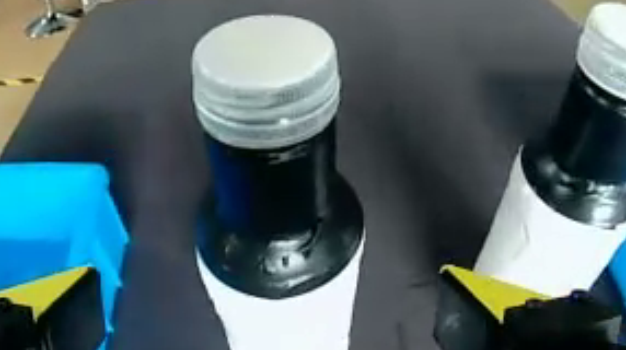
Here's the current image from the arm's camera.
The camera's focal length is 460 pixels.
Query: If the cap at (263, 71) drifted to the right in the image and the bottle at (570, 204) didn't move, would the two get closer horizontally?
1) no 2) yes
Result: 2)
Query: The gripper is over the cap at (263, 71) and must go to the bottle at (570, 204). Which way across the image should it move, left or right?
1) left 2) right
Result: 2)
